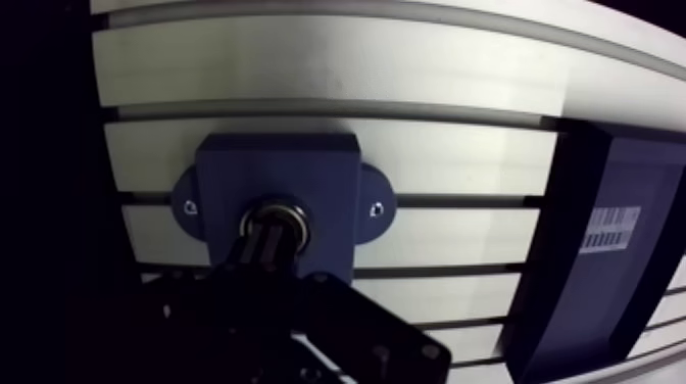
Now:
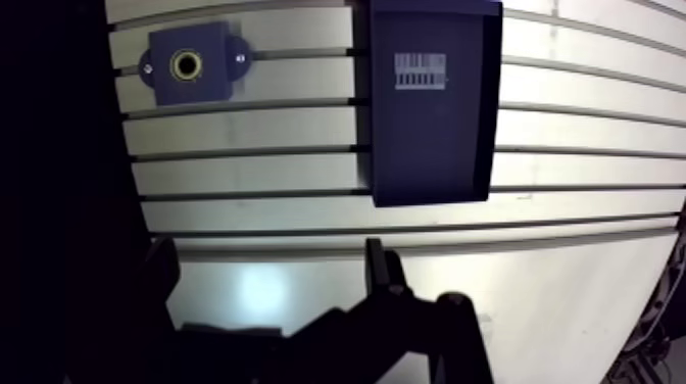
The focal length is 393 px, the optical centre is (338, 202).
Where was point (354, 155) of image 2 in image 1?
[500, 326]
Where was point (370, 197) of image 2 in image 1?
[503, 365]
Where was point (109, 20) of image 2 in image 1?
[104, 101]
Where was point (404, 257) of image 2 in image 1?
out of view
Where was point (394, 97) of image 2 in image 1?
[577, 264]
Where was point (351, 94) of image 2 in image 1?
[523, 258]
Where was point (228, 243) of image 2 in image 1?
out of view
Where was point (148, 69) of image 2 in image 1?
[192, 210]
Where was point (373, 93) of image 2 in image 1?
[568, 276]
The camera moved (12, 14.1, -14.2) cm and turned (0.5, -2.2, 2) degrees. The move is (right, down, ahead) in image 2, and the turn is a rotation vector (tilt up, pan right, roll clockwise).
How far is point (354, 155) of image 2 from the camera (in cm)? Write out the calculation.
Same point in image 1: (500, 326)
Lens distortion: too large to triangulate
Depth: about 40.6 cm
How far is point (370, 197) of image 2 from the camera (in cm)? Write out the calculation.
Same point in image 1: (503, 365)
Lens distortion: too large to triangulate
Depth: about 43.0 cm
